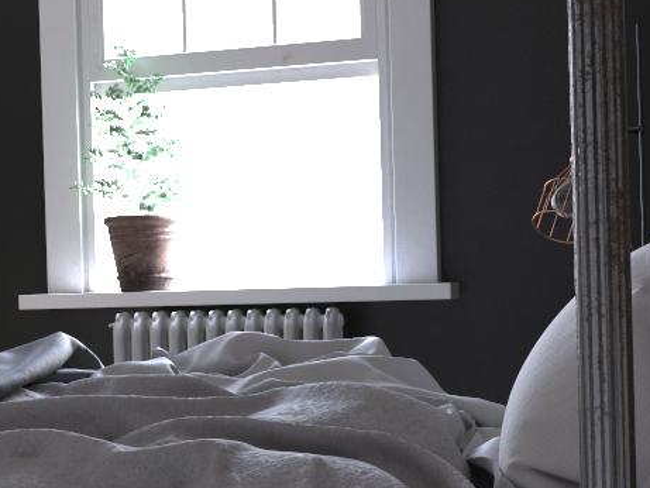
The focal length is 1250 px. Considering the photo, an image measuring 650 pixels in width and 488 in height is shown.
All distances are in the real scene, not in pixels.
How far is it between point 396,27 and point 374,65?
0.20m

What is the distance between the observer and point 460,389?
5.54 m

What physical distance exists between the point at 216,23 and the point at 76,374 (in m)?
3.02

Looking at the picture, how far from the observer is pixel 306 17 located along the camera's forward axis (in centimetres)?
565

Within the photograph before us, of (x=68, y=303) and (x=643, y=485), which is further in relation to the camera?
(x=68, y=303)

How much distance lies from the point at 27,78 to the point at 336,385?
4269mm

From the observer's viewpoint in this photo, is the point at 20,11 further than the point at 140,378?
Yes

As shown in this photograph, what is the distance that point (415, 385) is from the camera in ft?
8.62

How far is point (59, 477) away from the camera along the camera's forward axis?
1717 mm

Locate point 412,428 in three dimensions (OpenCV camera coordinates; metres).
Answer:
(0.14, 0.29, 1.99)

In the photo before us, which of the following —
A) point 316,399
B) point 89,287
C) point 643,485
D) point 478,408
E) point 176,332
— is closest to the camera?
point 643,485

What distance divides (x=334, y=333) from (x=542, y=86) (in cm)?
139

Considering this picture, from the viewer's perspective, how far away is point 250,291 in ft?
17.9

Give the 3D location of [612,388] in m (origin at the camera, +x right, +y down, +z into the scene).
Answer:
(0.18, 0.09, 0.77)

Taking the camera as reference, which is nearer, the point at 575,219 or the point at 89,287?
the point at 575,219

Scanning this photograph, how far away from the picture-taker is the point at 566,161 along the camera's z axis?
17.9 ft

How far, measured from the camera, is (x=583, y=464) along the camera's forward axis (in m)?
0.78

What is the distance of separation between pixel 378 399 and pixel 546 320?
3502 mm

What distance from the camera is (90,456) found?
1.76 m

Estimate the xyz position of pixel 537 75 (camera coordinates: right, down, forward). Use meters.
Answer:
(0.91, -0.72, 5.50)

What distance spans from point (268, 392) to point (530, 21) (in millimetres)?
3567

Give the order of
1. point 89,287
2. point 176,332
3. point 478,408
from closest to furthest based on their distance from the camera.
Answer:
point 478,408, point 176,332, point 89,287

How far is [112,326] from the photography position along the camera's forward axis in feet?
18.4
